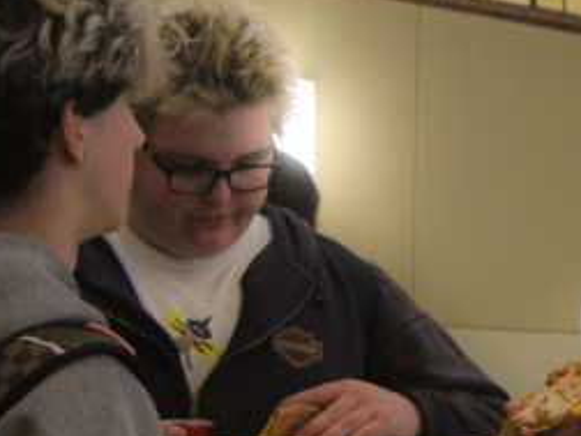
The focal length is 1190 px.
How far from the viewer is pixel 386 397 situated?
2051 mm

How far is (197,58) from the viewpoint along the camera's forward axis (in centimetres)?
220

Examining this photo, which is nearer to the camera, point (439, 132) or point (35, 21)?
point (35, 21)

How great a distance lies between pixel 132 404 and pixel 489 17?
3.67 m

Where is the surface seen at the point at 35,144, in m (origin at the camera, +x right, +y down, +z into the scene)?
(-0.29, -0.09, 1.42)

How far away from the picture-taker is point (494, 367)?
4.60 m

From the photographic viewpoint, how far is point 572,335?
4.80 metres

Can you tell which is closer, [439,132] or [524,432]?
[524,432]

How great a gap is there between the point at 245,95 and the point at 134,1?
27.9 inches

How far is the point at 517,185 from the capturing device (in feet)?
15.5

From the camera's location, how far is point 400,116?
4467 mm

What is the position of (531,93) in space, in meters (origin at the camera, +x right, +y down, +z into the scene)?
(0.97, -0.51, 4.76)

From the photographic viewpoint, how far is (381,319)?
234 centimetres

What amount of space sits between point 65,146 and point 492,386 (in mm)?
1165

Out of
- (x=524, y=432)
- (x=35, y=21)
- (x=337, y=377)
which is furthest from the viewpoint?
(x=337, y=377)

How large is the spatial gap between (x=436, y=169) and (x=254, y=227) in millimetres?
2264

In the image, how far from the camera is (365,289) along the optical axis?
2350mm

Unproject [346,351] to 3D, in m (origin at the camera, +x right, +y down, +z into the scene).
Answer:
(0.11, 0.25, 2.25)

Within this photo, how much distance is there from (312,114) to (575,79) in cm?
128

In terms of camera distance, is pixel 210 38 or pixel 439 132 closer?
pixel 210 38

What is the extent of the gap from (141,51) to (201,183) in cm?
71

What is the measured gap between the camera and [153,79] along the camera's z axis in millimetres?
1546

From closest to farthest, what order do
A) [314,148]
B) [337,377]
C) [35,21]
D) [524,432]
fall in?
[35,21] < [524,432] < [337,377] < [314,148]
